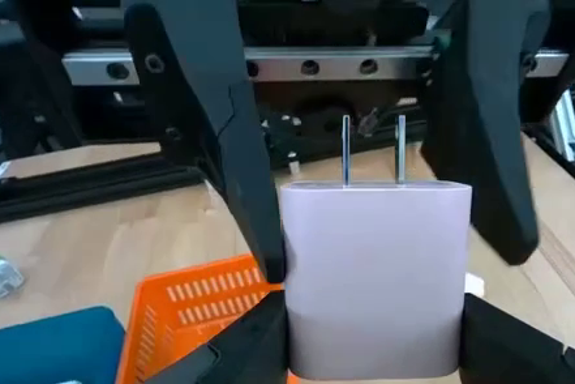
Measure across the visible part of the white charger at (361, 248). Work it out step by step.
Physical size ≈ 3.8 cm
Edges: (286, 248), (467, 248)
Size in the image = 467 - 286 = 181 px
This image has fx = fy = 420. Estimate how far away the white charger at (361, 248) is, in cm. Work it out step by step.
Distance from the camera = focal length × physical size / size in the image = 420 × 3.8 / 181 = 8.8 cm
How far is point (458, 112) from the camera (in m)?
0.126
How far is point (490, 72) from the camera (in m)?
0.116
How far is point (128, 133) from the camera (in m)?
0.149
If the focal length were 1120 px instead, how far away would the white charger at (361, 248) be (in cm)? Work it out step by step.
Distance from the camera = focal length × physical size / size in the image = 1120 × 3.8 / 181 = 23.5 cm
